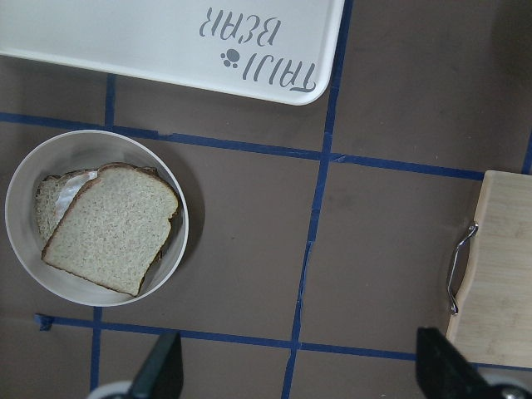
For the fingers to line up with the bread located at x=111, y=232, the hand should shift 0.179 metres to the left.
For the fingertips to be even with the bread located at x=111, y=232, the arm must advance 0.253 metres.
